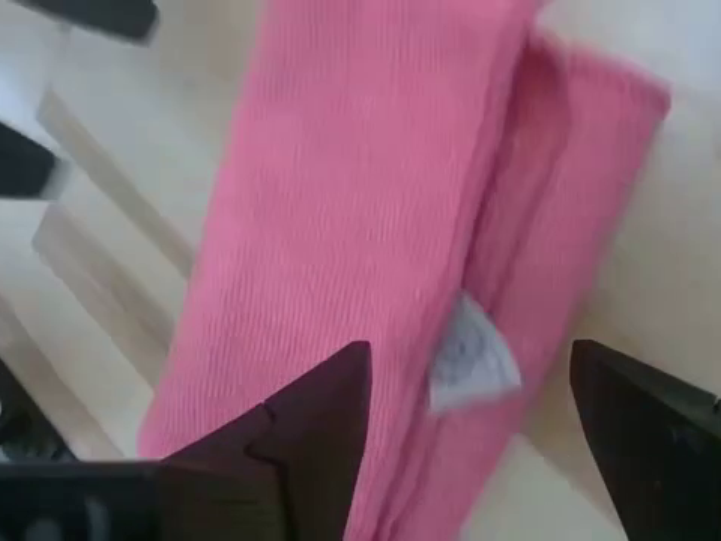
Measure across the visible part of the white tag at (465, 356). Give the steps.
Physical span ~ 2.5 cm
Endpoints: (452, 305), (478, 402)
Span in the image = sqrt((478 - 452)**2 + (402 - 305)**2) = 100 px
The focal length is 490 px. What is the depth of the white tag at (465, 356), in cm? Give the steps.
Depth = focal length * physical span / span in the image = 490 * 2.5 / 100 = 12.2 cm
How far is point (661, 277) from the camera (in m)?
0.114
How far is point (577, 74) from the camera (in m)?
0.112
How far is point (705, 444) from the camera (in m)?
0.063
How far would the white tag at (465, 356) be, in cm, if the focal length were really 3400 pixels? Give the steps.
Depth = focal length * physical span / span in the image = 3400 * 2.5 / 100 = 85.0 cm
